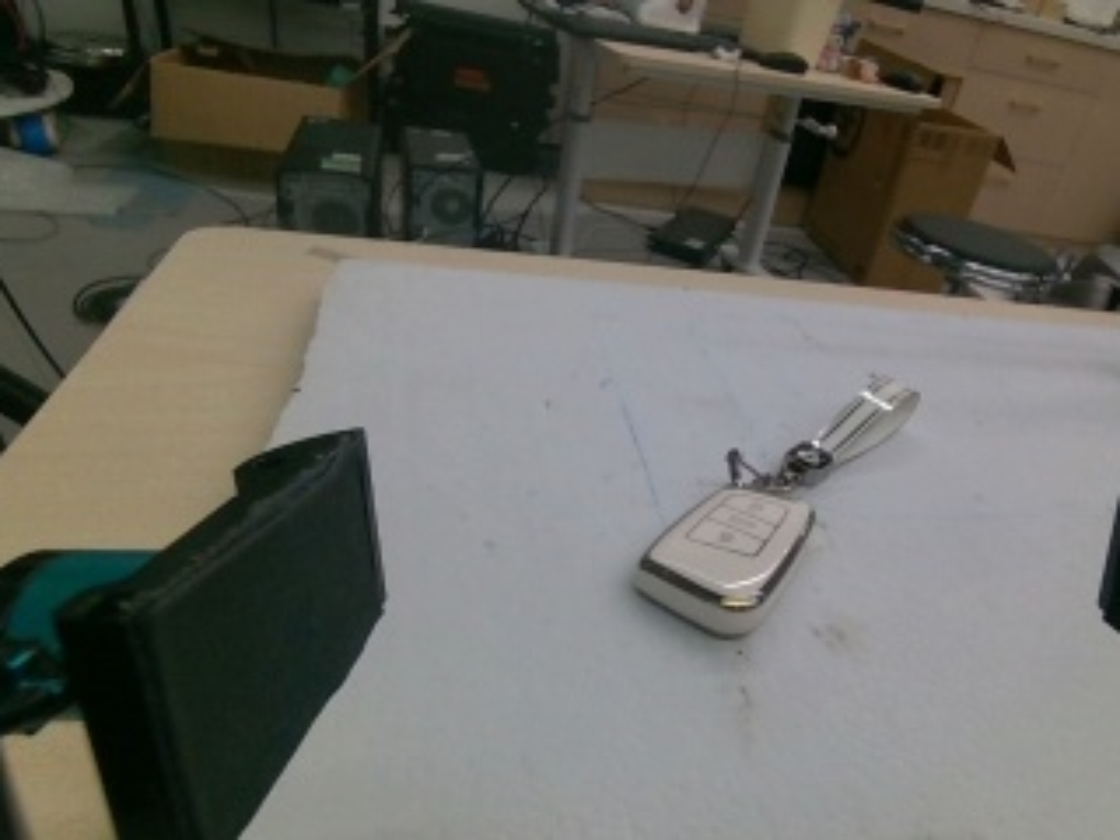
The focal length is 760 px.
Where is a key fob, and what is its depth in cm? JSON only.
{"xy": [719, 565], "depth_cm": 23.2}
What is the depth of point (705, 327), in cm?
41.5
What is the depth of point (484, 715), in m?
0.19
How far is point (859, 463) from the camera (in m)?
0.33
